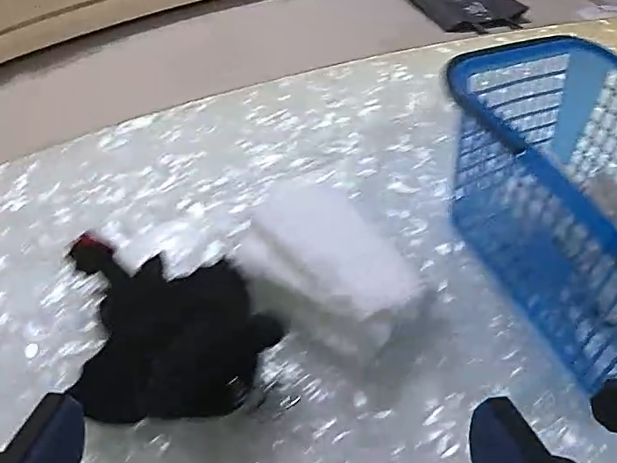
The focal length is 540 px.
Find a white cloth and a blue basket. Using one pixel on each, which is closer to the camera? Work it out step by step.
White cloth: pixel (320, 266), depth ≈ 34.9 cm
Blue basket: pixel (598, 269), depth ≈ 25.5 cm
Comparison: 25.5 < 34.9
Closer to the camera: blue basket
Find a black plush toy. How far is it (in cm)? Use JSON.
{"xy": [184, 345], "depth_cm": 29.8}
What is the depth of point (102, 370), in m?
0.32
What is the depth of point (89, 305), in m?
0.38
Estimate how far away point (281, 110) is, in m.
0.52
